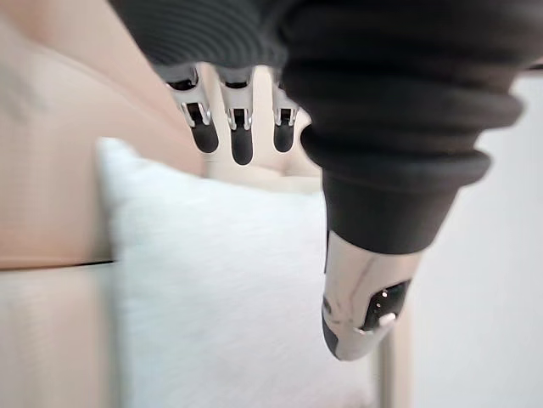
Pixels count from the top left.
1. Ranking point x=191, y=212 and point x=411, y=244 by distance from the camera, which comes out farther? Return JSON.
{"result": "point x=191, y=212"}
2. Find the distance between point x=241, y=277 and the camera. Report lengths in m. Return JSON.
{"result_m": 0.272}
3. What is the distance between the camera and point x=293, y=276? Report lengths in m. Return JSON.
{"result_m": 0.298}
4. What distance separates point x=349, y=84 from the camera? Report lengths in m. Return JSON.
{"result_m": 0.051}
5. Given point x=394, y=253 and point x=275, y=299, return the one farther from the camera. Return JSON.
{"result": "point x=275, y=299"}
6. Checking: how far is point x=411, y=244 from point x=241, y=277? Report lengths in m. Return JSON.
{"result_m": 0.226}
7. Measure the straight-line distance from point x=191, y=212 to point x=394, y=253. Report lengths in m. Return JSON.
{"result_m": 0.240}
